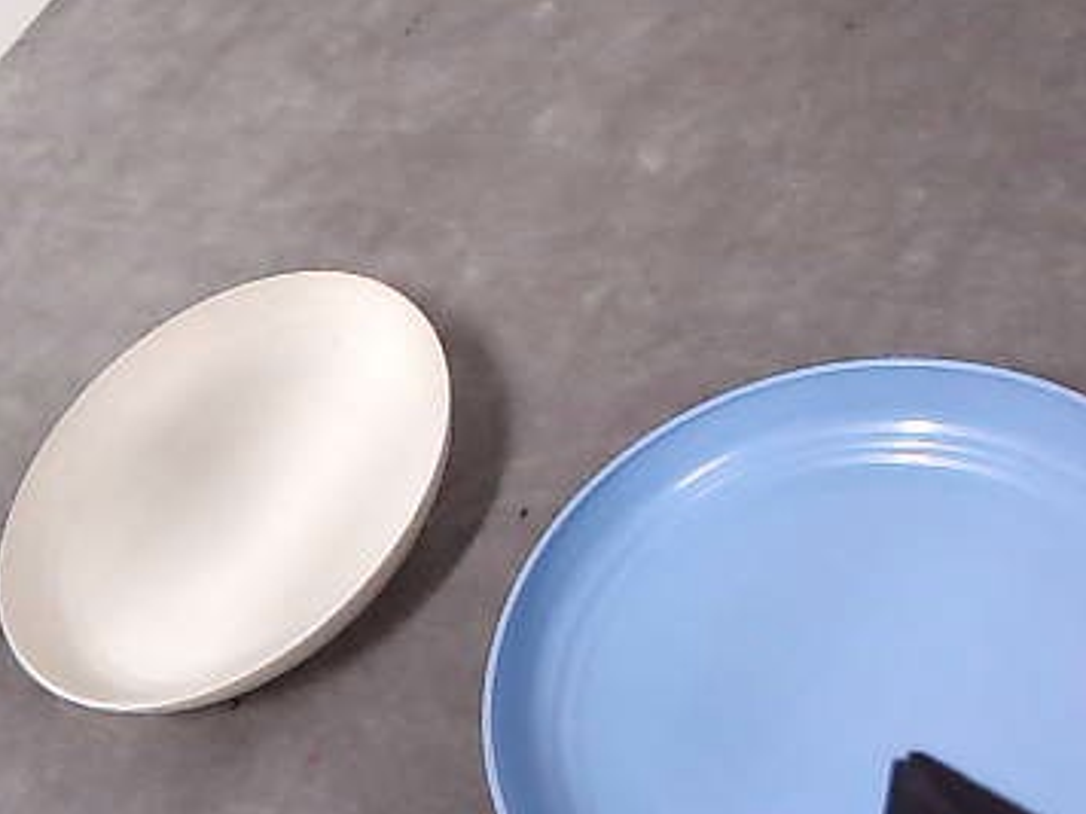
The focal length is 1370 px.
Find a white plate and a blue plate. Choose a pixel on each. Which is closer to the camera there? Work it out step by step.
White plate: at (230, 489), depth ~ 53.2 cm
Blue plate: at (855, 565), depth ~ 39.9 cm
Compare the depths: 39.9 < 53.2
Closer to the camera: blue plate
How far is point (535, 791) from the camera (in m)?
0.391
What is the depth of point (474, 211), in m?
0.584
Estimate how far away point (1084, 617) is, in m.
0.362
